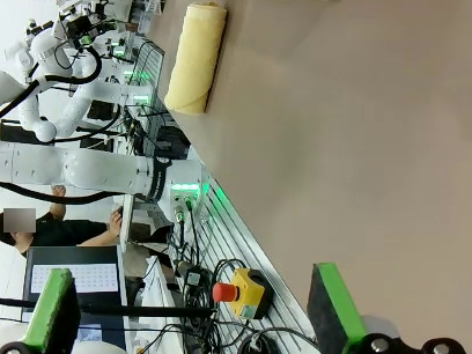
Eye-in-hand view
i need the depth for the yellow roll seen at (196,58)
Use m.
0.766 meters
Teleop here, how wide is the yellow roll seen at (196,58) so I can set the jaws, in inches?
3.0 inches
